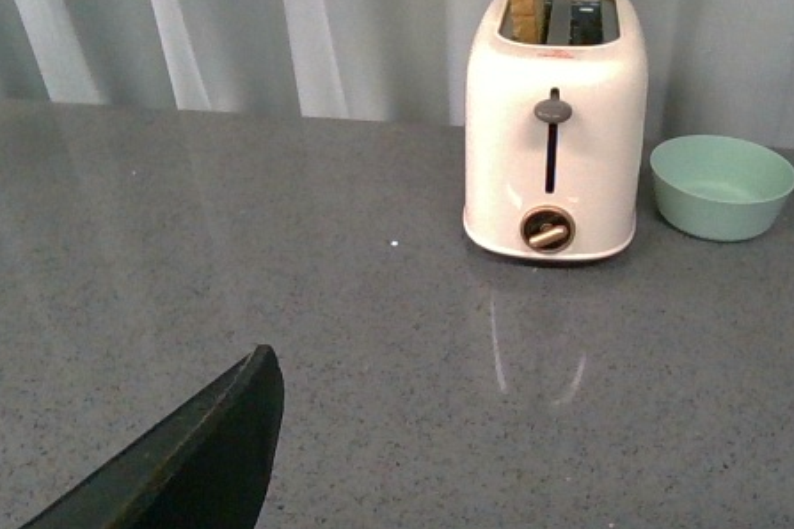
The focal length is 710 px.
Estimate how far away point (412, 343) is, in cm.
47.3
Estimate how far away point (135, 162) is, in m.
0.71
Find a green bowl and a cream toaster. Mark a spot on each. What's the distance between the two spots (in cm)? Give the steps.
Green bowl: at (722, 173), depth ≈ 64.7 cm
Cream toaster: at (553, 109), depth ≈ 44.9 cm
Offset across the image ≈ 17.2 cm
Depth offset = 64.7 − 44.9 = 19.8 cm
Distance = √(offset across the image² + depth offset²) = √(17.2² + 19.8²) = 26.2 cm
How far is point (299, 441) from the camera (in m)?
0.40
